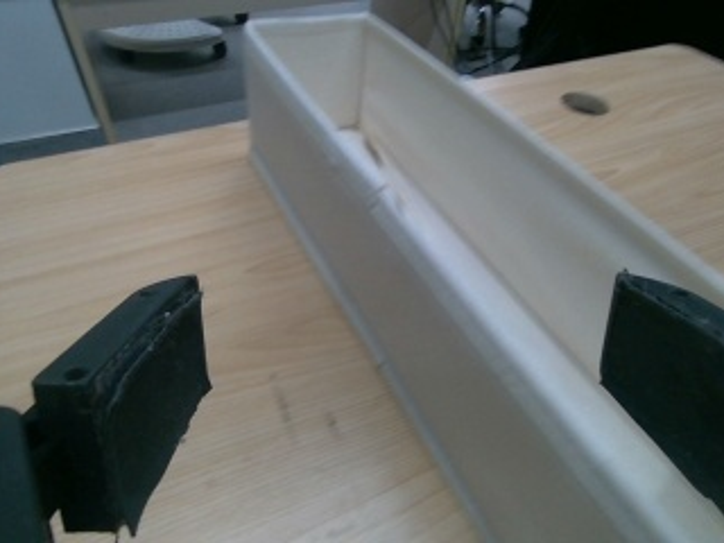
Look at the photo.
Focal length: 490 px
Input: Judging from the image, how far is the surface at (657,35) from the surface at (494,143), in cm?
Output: The vector from the surface at (657,35) to the surface at (494,143) has a length of 105.0 cm.
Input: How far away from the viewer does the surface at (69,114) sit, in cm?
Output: From where the picture was taken, the surface at (69,114) is about 130.4 cm away.
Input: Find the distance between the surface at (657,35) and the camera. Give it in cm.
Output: Looking through the camera, the surface at (657,35) is about 107.1 cm away.
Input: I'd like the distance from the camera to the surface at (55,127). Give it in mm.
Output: Measured from the camera, the surface at (55,127) is 1310 mm away.
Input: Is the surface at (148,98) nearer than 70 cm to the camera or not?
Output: No
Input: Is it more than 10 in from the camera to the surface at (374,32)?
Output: Yes
